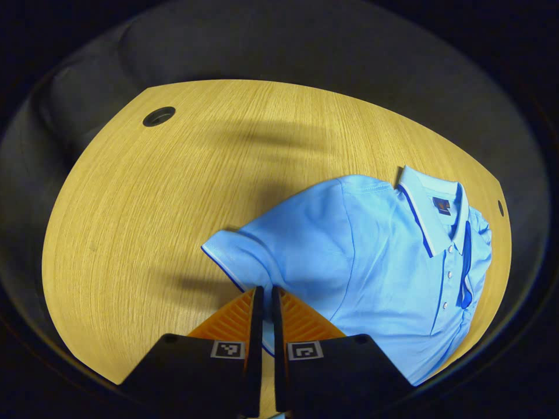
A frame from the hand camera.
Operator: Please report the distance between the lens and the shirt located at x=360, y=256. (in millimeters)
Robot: 157 millimetres
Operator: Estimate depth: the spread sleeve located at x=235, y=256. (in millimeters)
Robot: 146 millimetres
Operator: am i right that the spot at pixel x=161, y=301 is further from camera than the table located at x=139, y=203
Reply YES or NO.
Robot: NO
